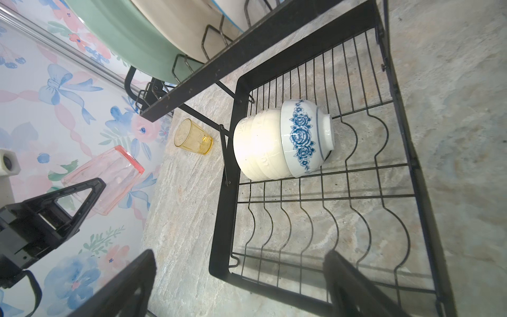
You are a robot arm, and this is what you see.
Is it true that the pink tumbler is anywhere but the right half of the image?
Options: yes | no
yes

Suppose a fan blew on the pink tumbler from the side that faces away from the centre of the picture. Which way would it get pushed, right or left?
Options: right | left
right

